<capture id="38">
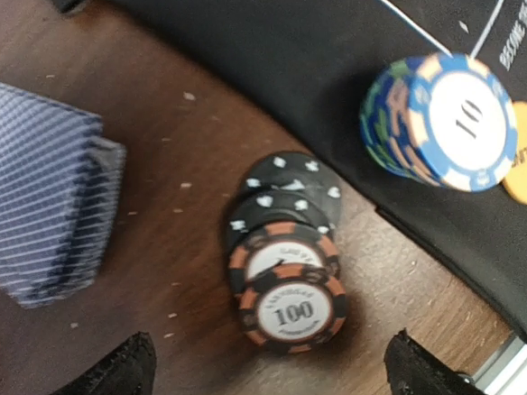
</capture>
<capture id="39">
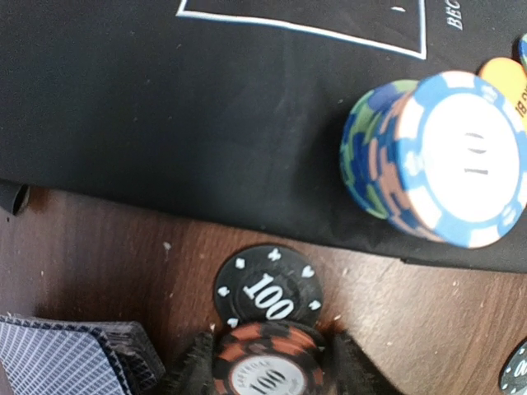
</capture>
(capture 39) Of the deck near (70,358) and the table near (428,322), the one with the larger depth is the table.
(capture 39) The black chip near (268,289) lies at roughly 3.6 in from the camera.
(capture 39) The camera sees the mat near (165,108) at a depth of 3.3 in.
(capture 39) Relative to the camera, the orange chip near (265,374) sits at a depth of 3.1 in.
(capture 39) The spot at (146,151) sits 3.3 in from the camera.
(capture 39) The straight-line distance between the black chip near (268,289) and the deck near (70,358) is 3.0 in.
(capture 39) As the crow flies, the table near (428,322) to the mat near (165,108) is 5.0 in.
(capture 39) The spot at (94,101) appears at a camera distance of 3.3 in.
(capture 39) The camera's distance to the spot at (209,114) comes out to 3.4 in.
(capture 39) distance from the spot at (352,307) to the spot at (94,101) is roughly 4.8 in
